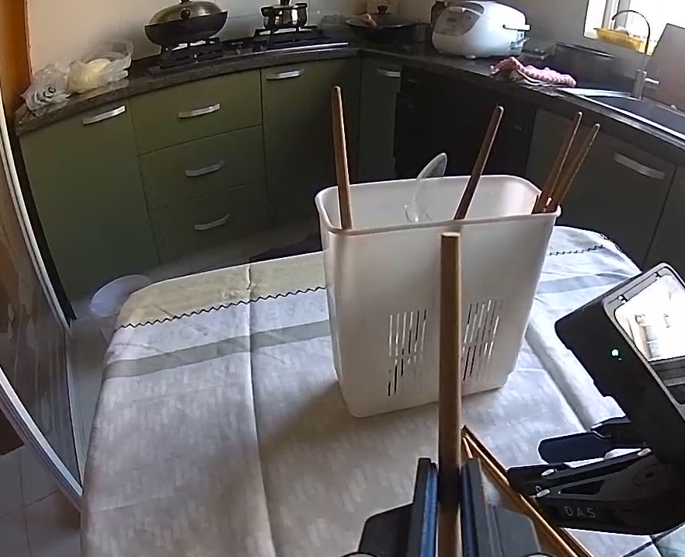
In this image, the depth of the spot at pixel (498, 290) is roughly 29.4 cm.
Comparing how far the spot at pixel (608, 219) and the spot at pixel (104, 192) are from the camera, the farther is the spot at pixel (104, 192).
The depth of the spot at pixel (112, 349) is 42.3 cm.
